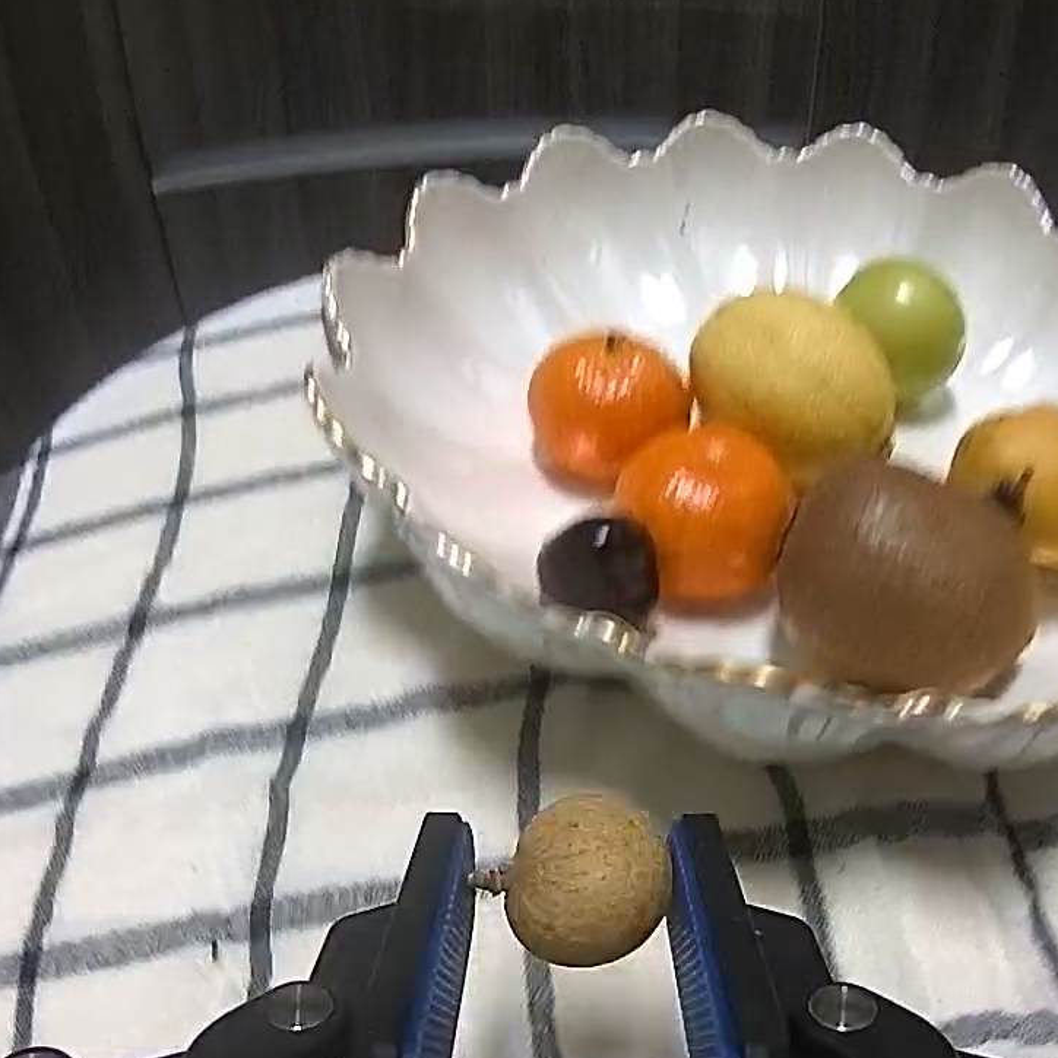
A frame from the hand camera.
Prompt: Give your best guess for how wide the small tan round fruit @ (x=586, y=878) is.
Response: ~2.4 cm.

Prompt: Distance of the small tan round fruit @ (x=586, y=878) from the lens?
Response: ~11.2 cm.

